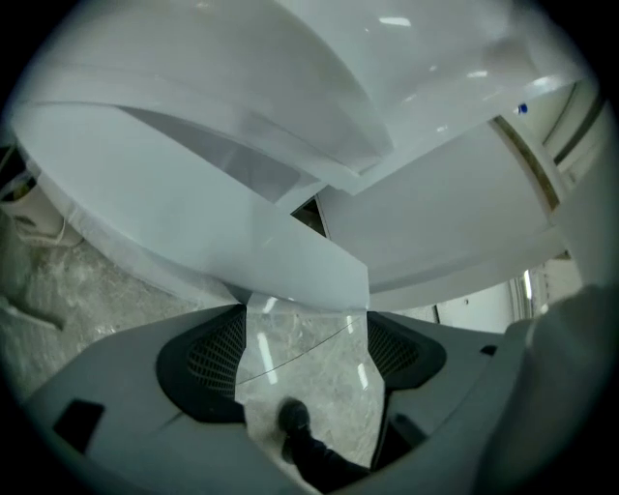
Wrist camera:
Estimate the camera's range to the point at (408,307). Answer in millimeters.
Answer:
I'd estimate 267mm.
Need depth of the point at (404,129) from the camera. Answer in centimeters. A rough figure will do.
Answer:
Close to 8cm.
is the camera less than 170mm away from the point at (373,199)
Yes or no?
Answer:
no
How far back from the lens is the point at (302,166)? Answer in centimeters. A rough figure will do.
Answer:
It's roughly 9cm from the lens.
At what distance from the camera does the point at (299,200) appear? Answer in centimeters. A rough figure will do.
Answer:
21cm or so.
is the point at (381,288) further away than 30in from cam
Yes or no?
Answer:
no
